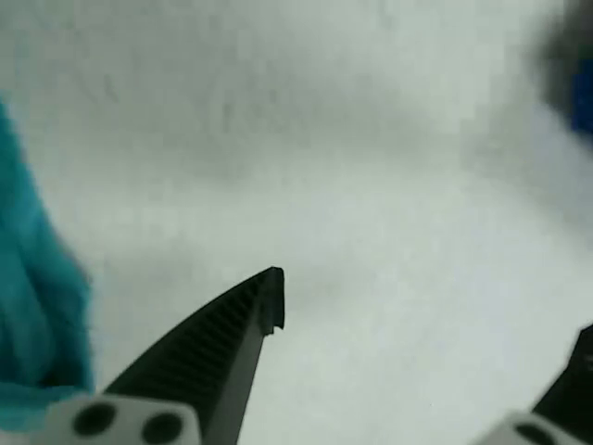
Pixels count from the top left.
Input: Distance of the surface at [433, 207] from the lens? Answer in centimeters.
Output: Around 16.1 cm
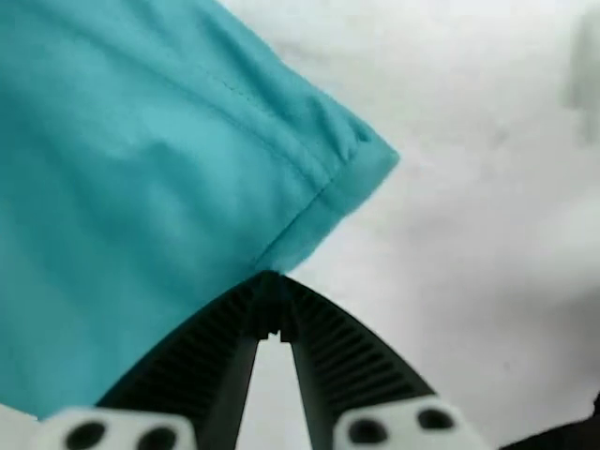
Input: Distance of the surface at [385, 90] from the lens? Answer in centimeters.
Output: Around 11.7 cm
